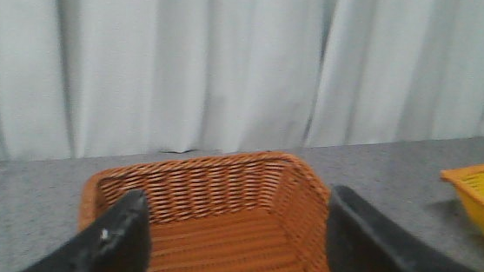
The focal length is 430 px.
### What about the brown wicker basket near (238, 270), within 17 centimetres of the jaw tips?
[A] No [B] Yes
A

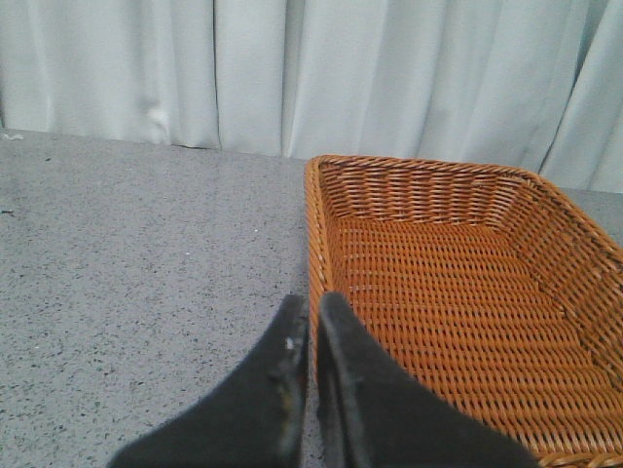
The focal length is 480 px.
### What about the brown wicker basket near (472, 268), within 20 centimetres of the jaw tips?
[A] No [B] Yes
A

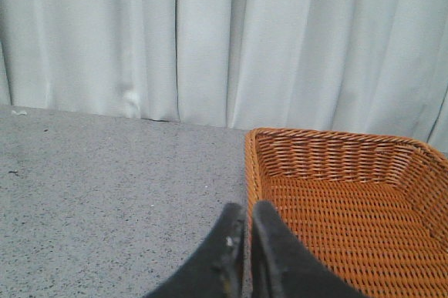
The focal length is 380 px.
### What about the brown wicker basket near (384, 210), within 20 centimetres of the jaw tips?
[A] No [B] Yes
A

